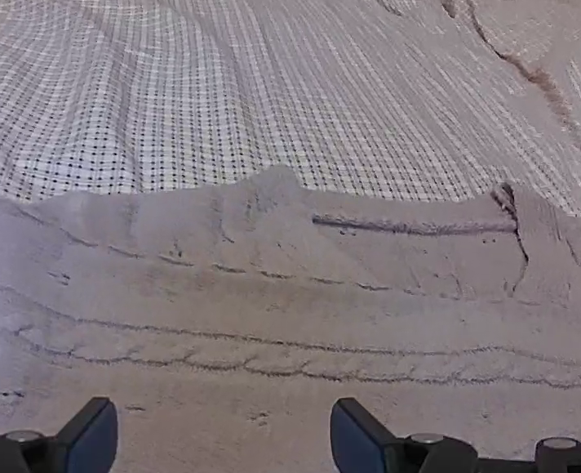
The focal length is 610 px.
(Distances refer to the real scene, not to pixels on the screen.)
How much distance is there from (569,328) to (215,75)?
0.324 metres

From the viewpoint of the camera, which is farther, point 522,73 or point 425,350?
point 522,73

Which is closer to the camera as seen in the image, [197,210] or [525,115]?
[197,210]

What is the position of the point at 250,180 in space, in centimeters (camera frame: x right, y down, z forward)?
(-2.2, -3.2, 34.7)

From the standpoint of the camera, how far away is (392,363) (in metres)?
0.261

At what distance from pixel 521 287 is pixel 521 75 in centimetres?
41.7

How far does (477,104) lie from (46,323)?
44.5cm

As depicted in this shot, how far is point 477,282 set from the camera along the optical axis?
329 millimetres

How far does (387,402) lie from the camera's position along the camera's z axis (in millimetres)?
243

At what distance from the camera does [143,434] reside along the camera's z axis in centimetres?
20.8

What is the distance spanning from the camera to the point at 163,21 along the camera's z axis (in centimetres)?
55.8

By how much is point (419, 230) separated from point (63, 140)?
0.224 m

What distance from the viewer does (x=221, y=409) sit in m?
0.223

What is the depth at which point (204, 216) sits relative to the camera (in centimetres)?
31.9

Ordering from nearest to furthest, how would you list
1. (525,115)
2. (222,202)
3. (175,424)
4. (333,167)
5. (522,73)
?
(175,424) < (222,202) < (333,167) < (525,115) < (522,73)

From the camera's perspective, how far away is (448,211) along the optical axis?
1.247 feet

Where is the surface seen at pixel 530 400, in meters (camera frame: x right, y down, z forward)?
(0.112, 0.074, 0.258)

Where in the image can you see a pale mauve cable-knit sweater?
(263, 332)
